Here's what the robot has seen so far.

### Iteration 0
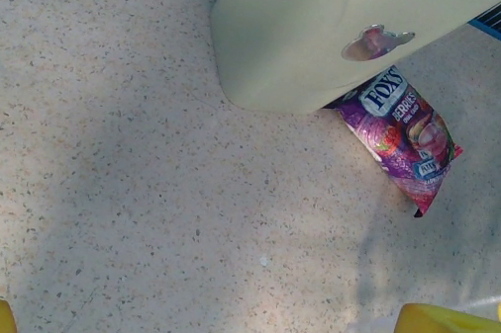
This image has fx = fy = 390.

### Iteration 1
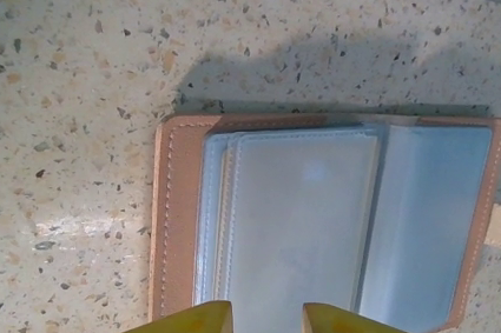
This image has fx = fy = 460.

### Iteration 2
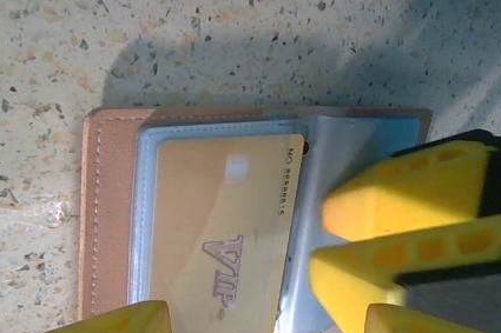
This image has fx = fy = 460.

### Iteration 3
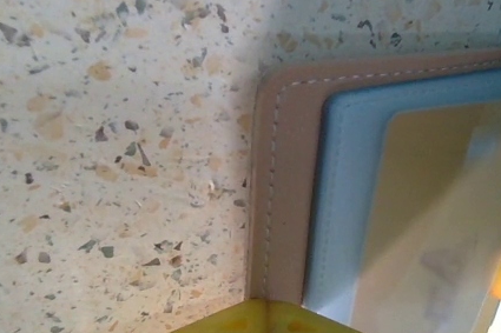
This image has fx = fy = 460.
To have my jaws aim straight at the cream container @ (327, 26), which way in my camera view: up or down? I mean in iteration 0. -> Up, in the image.
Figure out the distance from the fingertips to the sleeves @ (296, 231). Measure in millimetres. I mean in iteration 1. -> I estimate 60 mm.
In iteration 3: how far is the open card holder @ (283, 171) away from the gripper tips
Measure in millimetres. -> 34 mm, roughly.
